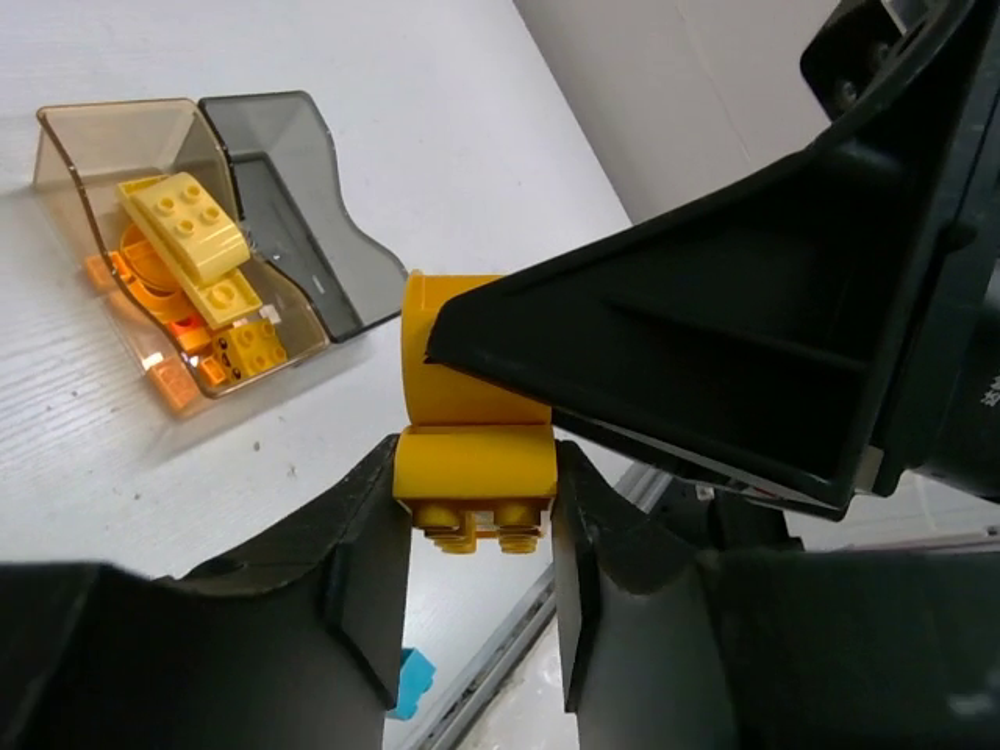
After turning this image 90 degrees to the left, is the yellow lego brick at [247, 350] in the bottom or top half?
bottom
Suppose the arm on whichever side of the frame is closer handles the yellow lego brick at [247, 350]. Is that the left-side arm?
yes
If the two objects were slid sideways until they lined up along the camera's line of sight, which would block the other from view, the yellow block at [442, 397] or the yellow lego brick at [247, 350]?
the yellow block
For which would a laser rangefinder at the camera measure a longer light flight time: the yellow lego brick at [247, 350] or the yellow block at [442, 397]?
the yellow lego brick
